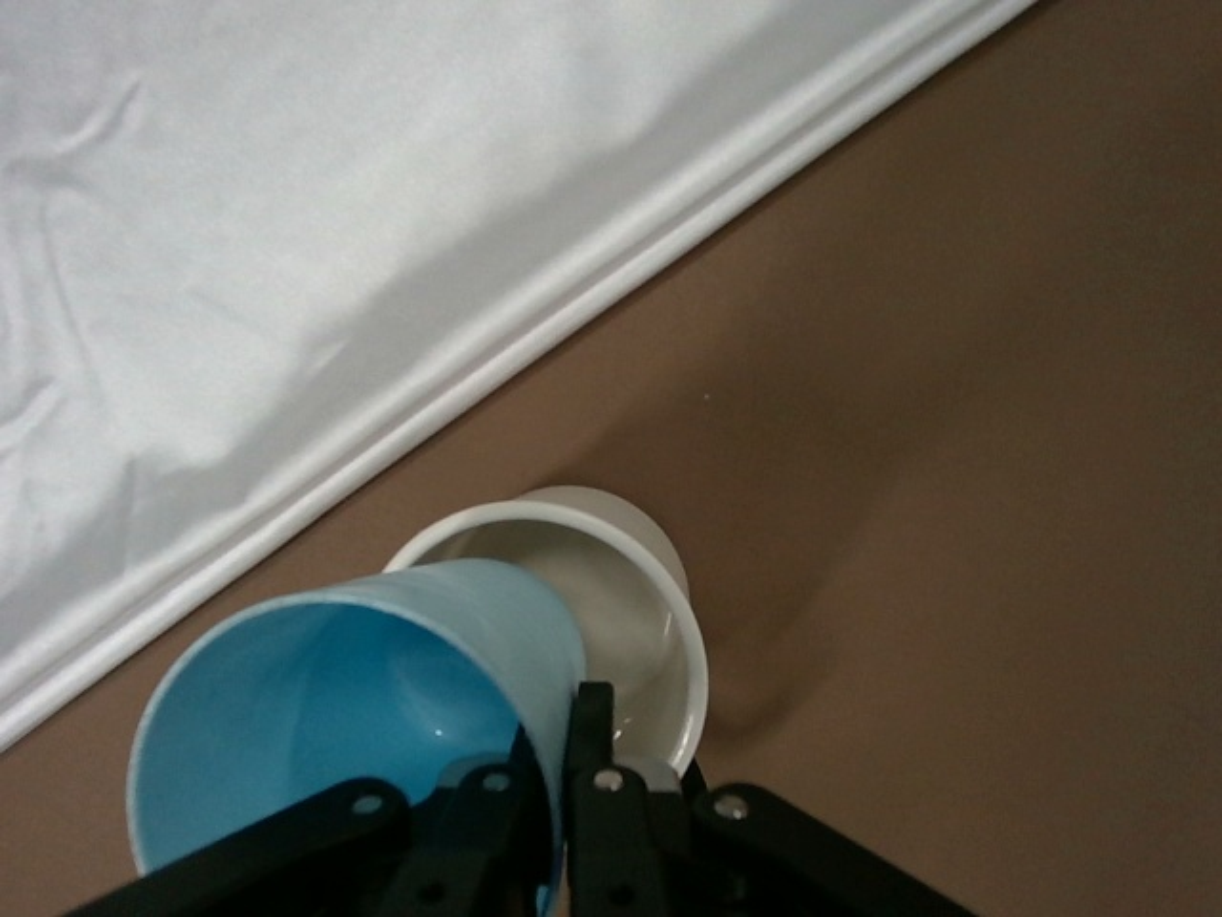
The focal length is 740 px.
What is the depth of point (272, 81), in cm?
26.9
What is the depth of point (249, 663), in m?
0.146
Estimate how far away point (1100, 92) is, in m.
0.244
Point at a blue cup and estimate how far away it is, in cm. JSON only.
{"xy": [392, 677], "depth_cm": 19.4}
